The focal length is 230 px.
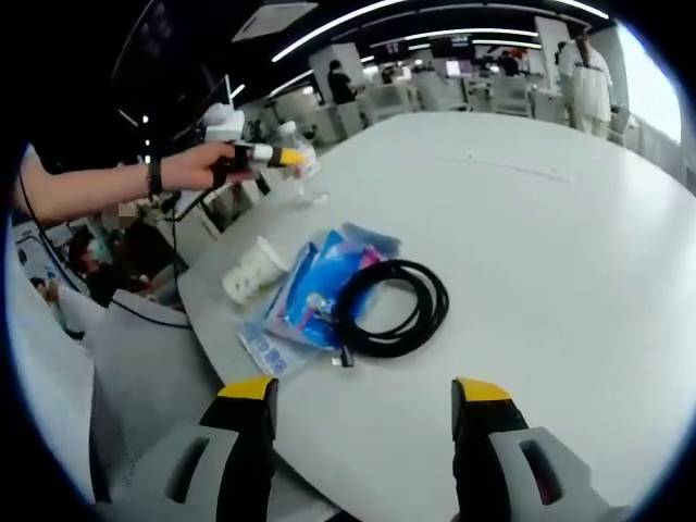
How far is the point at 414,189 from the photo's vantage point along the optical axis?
14.91 inches

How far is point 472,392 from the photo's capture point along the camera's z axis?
0.085m

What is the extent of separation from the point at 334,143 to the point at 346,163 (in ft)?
11.552

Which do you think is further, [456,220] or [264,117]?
[264,117]

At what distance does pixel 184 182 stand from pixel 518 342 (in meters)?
0.438

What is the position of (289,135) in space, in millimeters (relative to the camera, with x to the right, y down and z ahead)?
(-127, -252, 359)

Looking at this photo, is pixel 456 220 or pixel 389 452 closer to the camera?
pixel 389 452

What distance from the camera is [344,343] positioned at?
200mm

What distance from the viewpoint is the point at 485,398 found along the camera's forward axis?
7.8 centimetres

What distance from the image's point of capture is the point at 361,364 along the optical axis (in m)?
0.200

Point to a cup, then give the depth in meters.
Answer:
(252,270), 0.273 meters

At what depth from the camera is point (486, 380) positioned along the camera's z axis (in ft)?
0.501

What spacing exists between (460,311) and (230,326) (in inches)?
11.73

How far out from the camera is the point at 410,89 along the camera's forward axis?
2012 mm

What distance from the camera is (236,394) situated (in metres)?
0.083

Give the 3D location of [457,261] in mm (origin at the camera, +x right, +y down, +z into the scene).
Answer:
(113, -12, 246)

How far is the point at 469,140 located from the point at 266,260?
0.573 meters

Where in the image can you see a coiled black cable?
(392,307)

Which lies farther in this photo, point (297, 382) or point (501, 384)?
point (297, 382)
